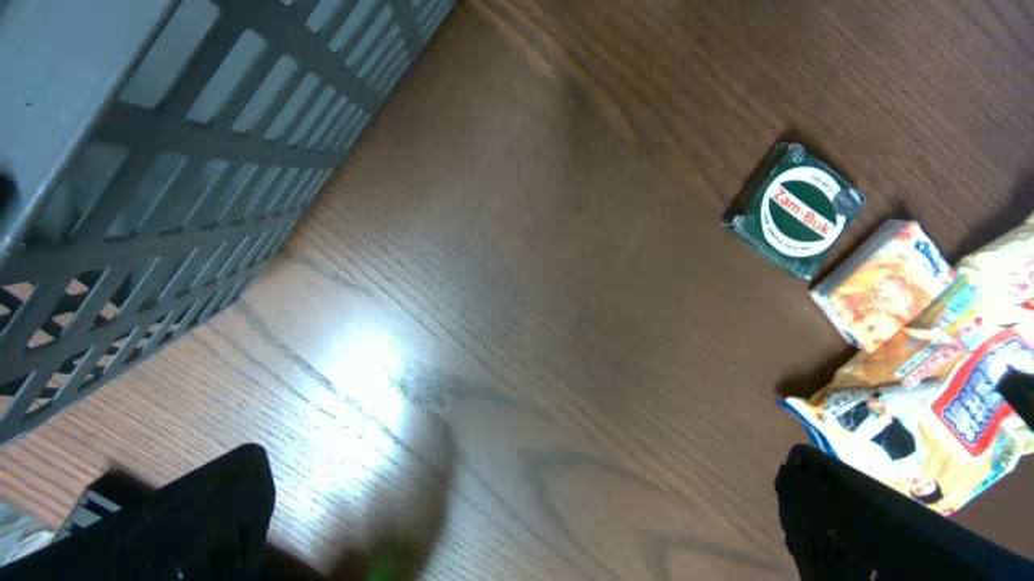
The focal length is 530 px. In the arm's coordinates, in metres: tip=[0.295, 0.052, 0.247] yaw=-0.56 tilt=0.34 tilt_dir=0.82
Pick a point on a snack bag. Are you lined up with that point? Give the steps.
Snack bag: at (910, 417)
Going straight down, the gripper lands at: (493, 295)
Offset right in the picture ≈ 0.259 m
Offset up in the picture ≈ -0.069 m
Picture right, in the arm's axes = (cos(yaw), sin(yaw)) = (cos(-0.56), sin(-0.56)) = (0.847, -0.531)
Picture up, in the arm's axes = (-sin(yaw), cos(yaw)) = (0.531, 0.847)
Move = offset right × picture right + offset up × picture up = 0.259 × (0.847, -0.531) + (-0.069) × (0.531, 0.847) = (0.183, -0.196) m
Goal = tip + move = (0.295, 0.052) + (0.183, -0.196) = (0.478, -0.144) m
Distance to move = √(0.183² + (-0.196)²) = 0.268 m
Lined up (within 0.02 m)? 0.268 ≥ 0.02, so no
